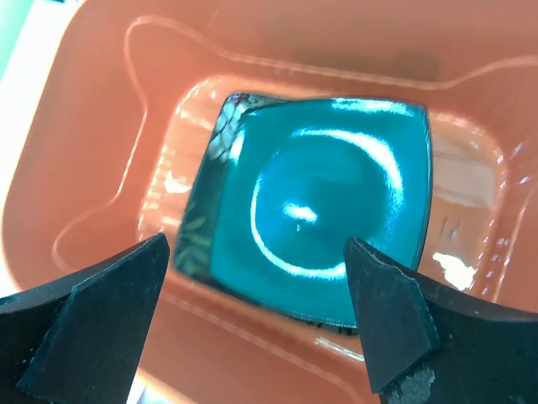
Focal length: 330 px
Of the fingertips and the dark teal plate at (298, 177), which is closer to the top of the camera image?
the dark teal plate at (298, 177)

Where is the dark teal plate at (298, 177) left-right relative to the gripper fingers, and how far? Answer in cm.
right: 3 cm

